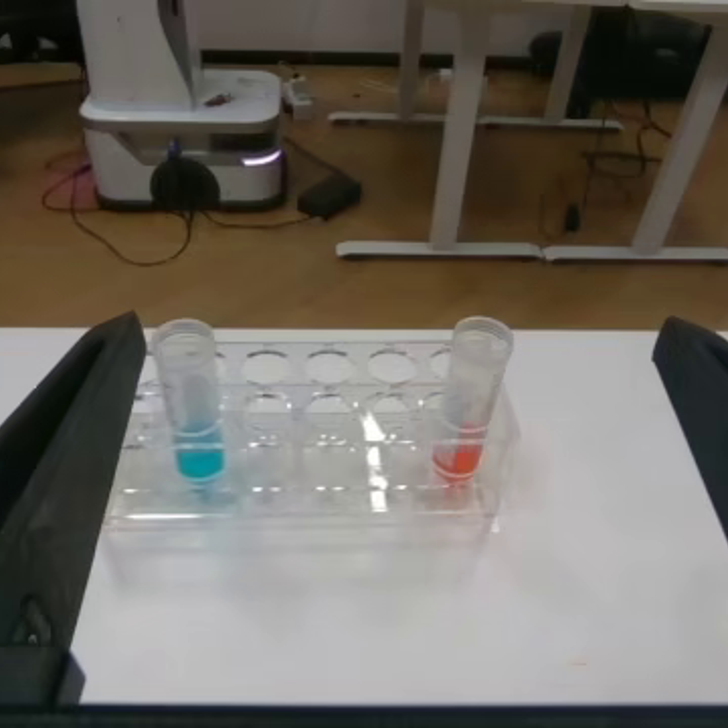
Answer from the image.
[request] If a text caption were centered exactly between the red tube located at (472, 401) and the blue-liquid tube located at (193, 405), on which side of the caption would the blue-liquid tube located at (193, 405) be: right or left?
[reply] Left
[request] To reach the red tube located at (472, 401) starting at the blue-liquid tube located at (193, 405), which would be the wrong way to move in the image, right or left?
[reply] Left
